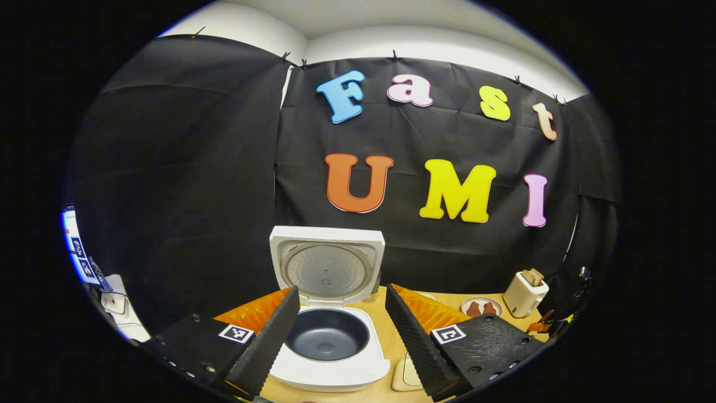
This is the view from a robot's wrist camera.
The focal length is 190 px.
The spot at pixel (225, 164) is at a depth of 63.0 cm.
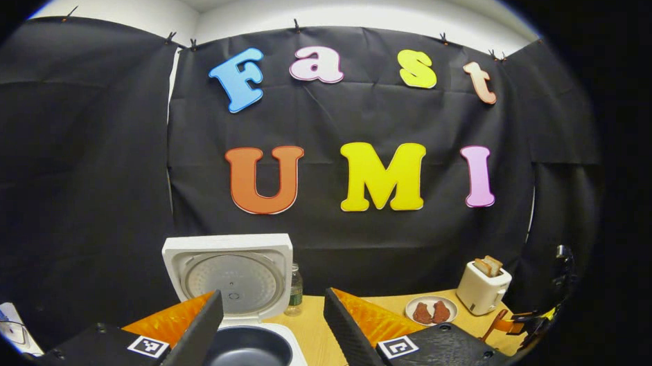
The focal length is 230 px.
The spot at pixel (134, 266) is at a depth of 53.5 cm.
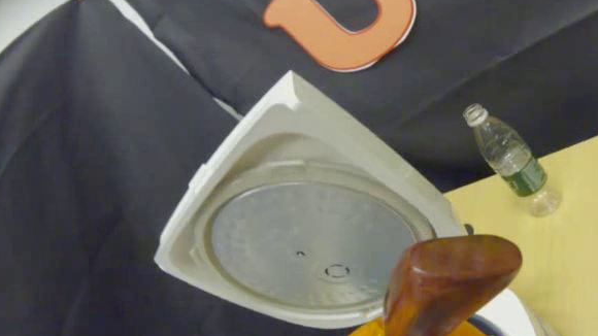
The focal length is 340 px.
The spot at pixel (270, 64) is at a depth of 86.2 cm.
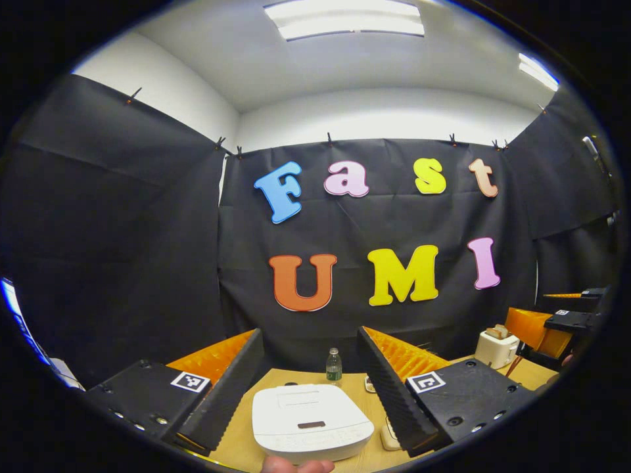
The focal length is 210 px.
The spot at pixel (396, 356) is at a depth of 9.5 cm.
